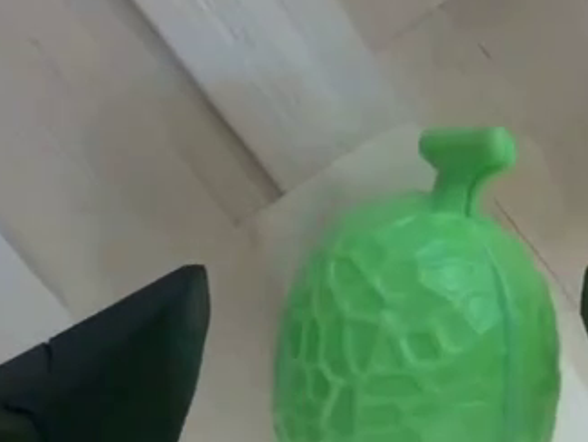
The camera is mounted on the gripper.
The green wrinkled fruit seen at (418, 381) lies roughly 2.7 cm from the fingertips.
